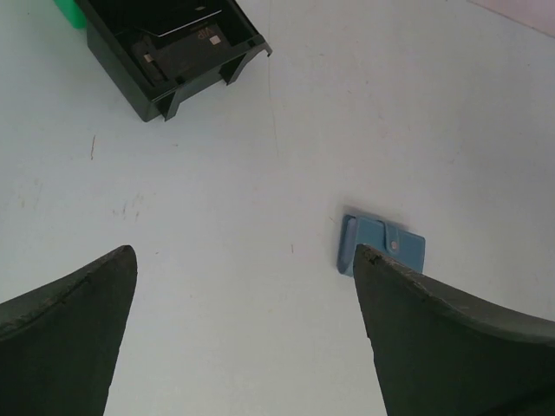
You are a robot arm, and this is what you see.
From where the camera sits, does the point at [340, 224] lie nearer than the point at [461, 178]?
Yes
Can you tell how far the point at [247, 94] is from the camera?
About 0.449 m
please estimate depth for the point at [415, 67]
About 0.584 m
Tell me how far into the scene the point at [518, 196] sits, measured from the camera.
About 0.623 m
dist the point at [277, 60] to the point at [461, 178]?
About 0.326 m
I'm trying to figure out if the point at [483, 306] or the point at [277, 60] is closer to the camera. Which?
The point at [483, 306]
